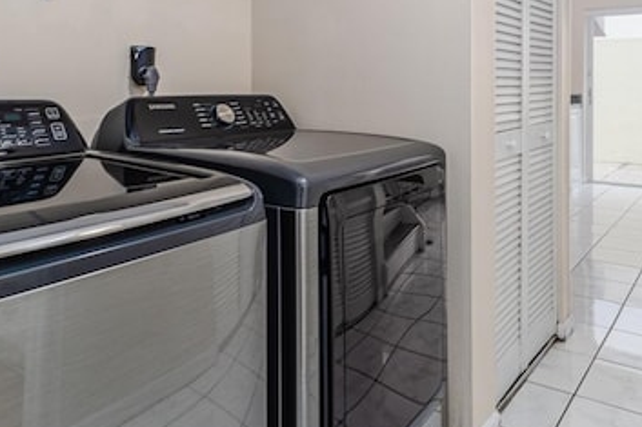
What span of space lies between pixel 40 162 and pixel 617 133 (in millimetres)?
7894

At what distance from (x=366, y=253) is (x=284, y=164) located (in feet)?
0.89

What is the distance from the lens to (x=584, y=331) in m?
2.84

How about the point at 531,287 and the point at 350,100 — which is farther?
the point at 531,287

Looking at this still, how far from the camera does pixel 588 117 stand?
6.99m

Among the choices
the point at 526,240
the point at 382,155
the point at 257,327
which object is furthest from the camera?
the point at 526,240

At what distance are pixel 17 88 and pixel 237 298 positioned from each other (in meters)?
0.85

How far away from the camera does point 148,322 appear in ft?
2.87

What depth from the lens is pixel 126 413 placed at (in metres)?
0.85

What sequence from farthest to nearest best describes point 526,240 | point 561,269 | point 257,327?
point 561,269, point 526,240, point 257,327

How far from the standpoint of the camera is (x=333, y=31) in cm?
192

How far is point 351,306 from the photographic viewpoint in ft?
4.20

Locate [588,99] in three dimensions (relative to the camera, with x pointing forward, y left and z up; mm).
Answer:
(6957, -2934, 1282)

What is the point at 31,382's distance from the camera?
0.72 m

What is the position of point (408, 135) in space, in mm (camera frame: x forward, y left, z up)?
(1803, -251, 232)

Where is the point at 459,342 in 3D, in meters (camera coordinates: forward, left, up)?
(1.81, -0.39, -0.36)

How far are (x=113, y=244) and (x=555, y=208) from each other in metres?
2.13

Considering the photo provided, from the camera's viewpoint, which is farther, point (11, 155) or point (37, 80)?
point (37, 80)

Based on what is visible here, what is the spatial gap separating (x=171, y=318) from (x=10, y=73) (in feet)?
2.92

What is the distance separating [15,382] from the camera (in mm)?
705

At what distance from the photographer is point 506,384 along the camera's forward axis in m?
2.20

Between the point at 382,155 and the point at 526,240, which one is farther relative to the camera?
the point at 526,240

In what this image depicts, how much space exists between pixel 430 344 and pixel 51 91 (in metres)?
1.18
